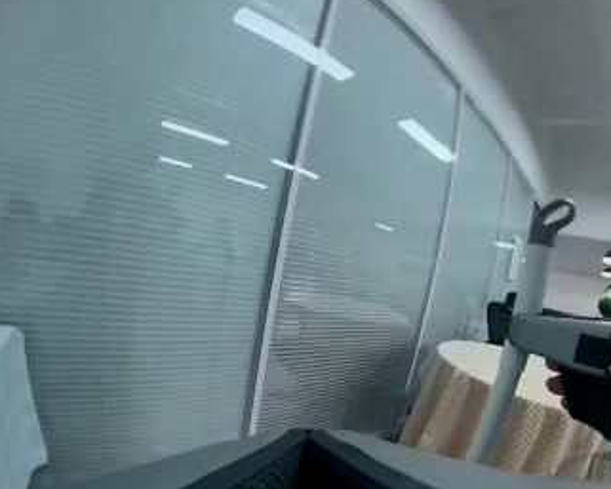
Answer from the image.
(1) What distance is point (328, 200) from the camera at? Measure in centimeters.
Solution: Depth: 114.6 cm.
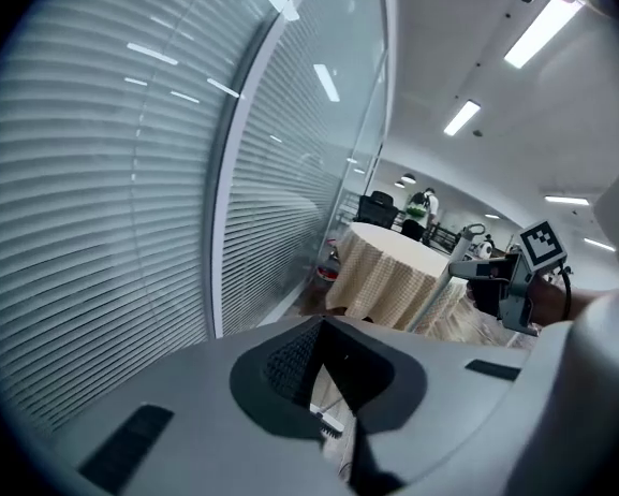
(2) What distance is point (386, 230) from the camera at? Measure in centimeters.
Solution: Depth: 150.8 cm.
